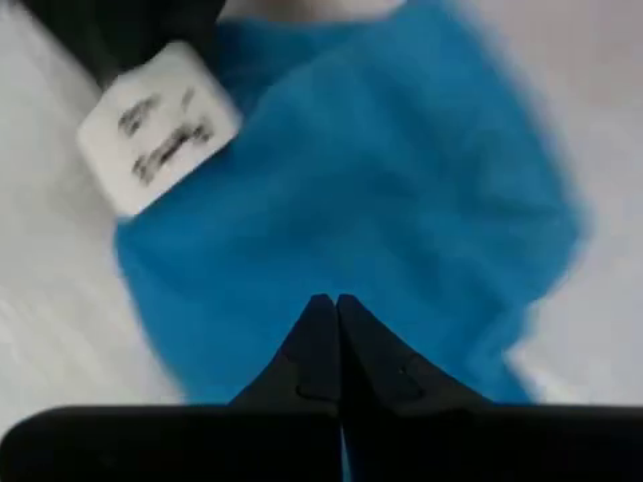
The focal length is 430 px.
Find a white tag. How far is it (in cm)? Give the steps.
Pixel: (162, 121)
Edges: (117, 80), (187, 173)
Size in pixels = √((187 - 117)² + (173 - 80)²) = 116 px
True size ≈ 3.9 cm
Depth = focal length × true size / size in pixels = 430 × 3.9 / 116 = 14.5 cm
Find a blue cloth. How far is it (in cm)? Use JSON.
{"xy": [379, 194], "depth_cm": 18.4}
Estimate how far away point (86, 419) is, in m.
0.035
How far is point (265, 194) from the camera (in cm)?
17.9
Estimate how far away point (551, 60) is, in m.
0.220
